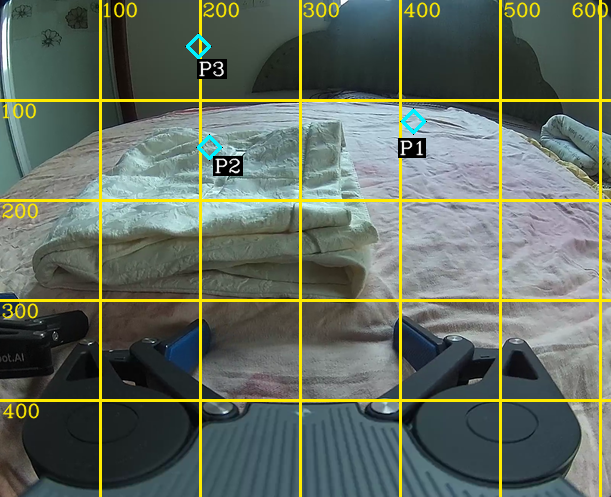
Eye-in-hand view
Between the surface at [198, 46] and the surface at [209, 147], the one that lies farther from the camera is the surface at [198, 46].
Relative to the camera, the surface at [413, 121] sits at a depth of 522 millimetres.
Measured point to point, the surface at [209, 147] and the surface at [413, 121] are 450 millimetres apart.
